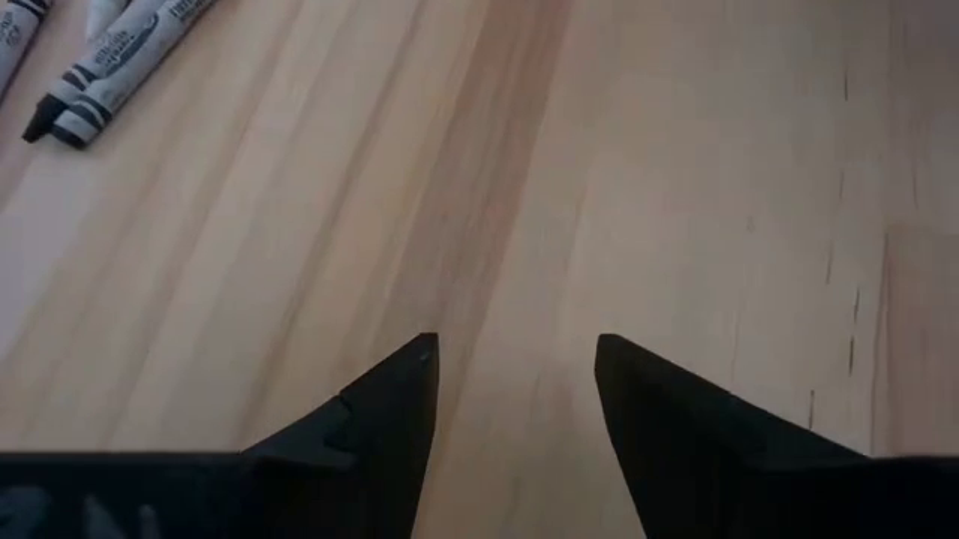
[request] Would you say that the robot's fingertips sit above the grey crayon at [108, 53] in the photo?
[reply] no
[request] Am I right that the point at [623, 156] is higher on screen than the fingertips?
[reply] yes
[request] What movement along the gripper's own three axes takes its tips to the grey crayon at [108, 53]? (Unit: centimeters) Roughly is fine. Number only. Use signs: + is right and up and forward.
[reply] [-12, 7, 6]
